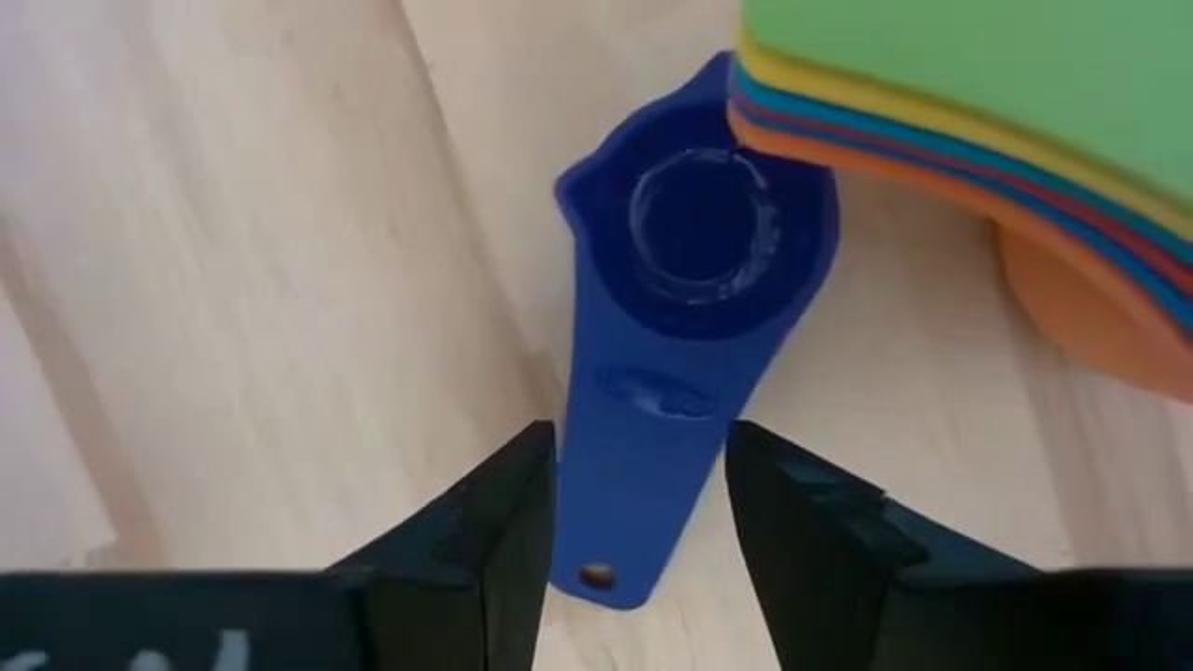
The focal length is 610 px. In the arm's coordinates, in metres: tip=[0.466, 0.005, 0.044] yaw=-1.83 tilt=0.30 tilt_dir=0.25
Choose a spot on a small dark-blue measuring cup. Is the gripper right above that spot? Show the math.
Small dark-blue measuring cup: at (699, 222)
Spot straight below the gripper: (656, 418)
Gap right in the image ≈ 0.009 m
Gap up in the image ≈ 0.041 m
Image right, in the arm's axes = (cos(yaw), sin(yaw)) = (cos(-1.83), sin(-1.83)) = (-0.256, -0.967)
Image up, in the arm's axes = (-sin(yaw), cos(yaw)) = (0.967, -0.256)
Move = gap right · image right + gap up · image up = 0.009 · (-0.256, -0.967) + 0.041 · (0.967, -0.256) = (0.037, -0.019) m
New position = tip + move = (0.466, 0.005) + (0.037, -0.019) = (0.503, -0.014) m
Distance to move = √(0.037² + (-0.019)²) = 0.042 m
Lined up (within 0.02 m)? 0.042 ≥ 0.02, so no
